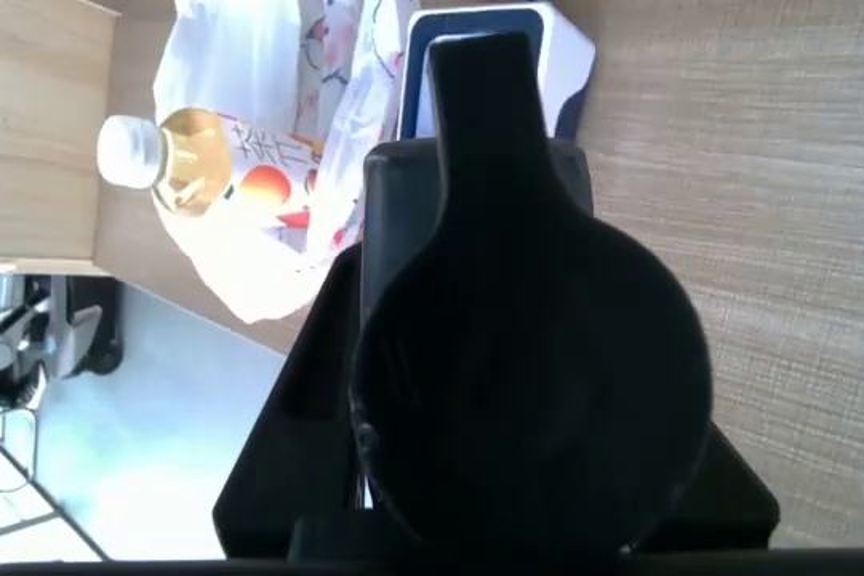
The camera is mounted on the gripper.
In the camera's frame, with x forward, y left, z up, what is the (x, y, z) position of the bottle in cm?
32.1, 11.8, 7.2
